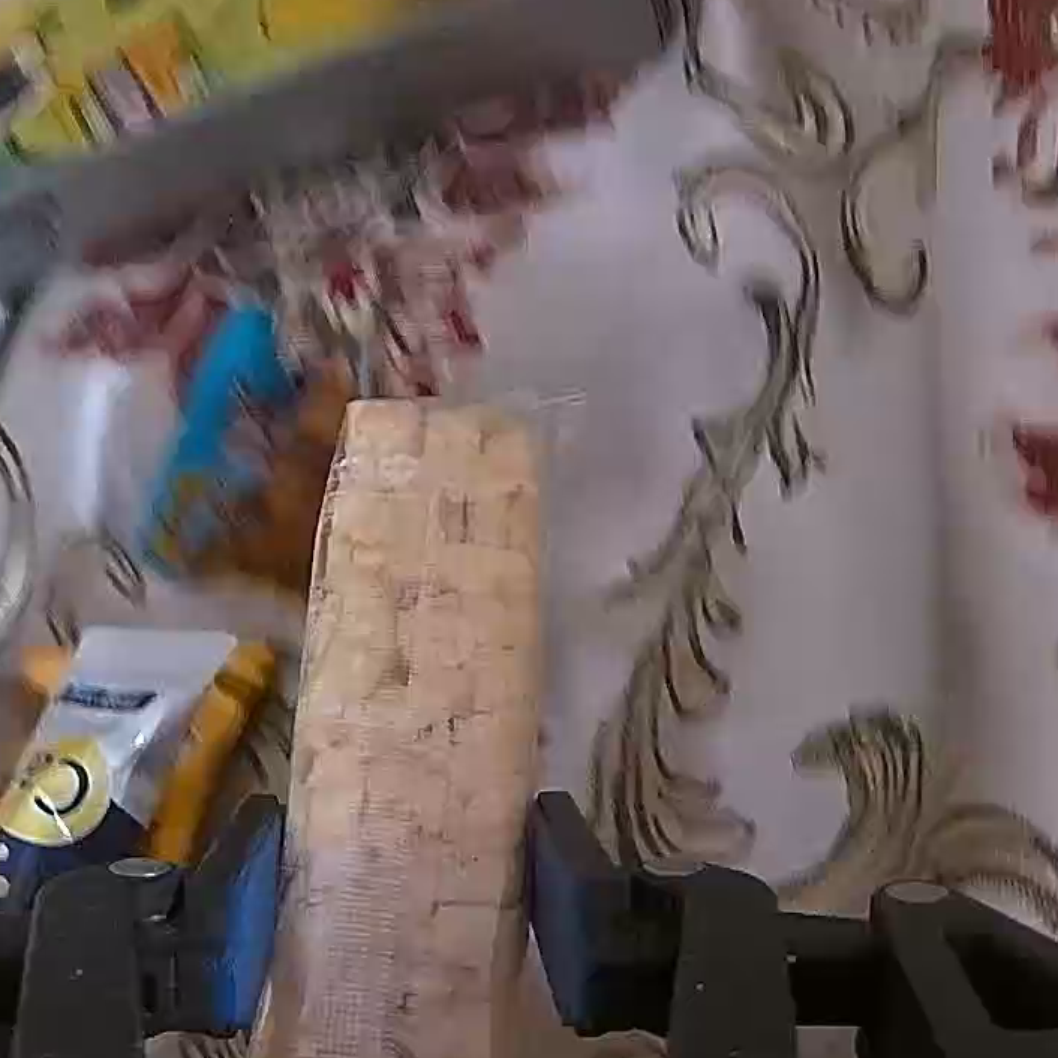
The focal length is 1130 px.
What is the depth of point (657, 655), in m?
0.228
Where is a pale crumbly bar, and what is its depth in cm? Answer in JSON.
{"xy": [390, 1010], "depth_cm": 12.0}
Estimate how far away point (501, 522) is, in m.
0.150
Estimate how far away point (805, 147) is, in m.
0.243
